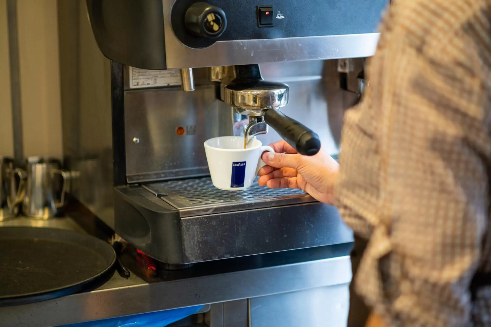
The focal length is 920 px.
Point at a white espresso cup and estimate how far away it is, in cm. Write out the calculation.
Location: (234, 161)
Endpoints: (208, 164), (274, 151)
Size in the image = sqrt((274 - 208)**2 + (164 - 151)**2) = 67 px
Real size ~ 10.9 cm
Distance = focal length * real size / size in the image = 920 * 10.9 / 67 = 149.7 cm
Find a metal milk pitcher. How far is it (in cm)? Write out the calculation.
Location: (44, 187)
Endpoints: (42, 218), (47, 158)
Size in the image = sqrt((47 - 42)**2 + (218 - 158)**2) = 60 px
Real size ~ 11.8 cm
Distance = focal length * real size / size in the image = 920 * 11.8 / 60 = 180.9 cm
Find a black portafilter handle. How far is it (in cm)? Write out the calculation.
Location: (293, 132)
Endpoints: (265, 111), (318, 151)
Size in the image = sqrt((318 - 265)**2 + (151 - 111)**2) = 66 px
Real size ~ 9.4 cm
Distance = focal length * real size / size in the image = 920 * 9.4 / 66 = 131.0 cm
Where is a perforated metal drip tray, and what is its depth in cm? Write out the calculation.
Location: (222, 199)
Endpoints: (144, 186), (314, 200)
Size in the image = sqrt((314 - 144)**2 + (200 - 186)**2) = 171 px
Real size ~ 27.7 cm
Distance = focal length * real size / size in the image = 920 * 27.7 / 171 = 149.0 cm
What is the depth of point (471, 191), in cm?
100.3
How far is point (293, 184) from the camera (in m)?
1.53
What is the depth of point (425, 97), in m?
1.00
